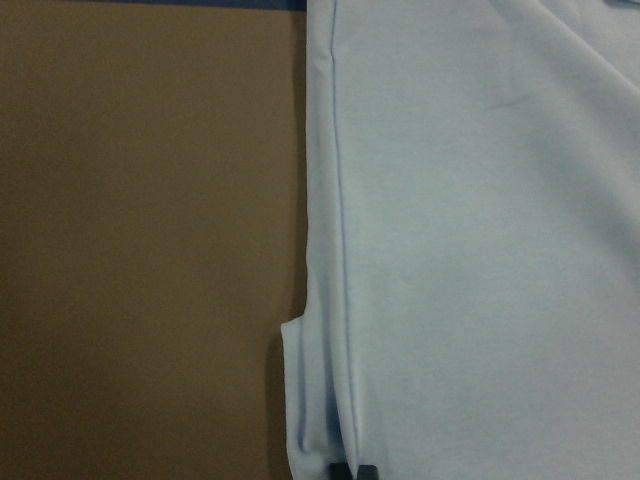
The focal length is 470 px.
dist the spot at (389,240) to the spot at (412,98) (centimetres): 7.0
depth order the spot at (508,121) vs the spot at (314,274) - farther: spot at (508,121)
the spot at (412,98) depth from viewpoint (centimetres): 21.3
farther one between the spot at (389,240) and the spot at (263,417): spot at (389,240)
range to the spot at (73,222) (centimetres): 17.6
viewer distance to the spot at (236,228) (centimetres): 18.4
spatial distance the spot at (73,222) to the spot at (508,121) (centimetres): 19.2
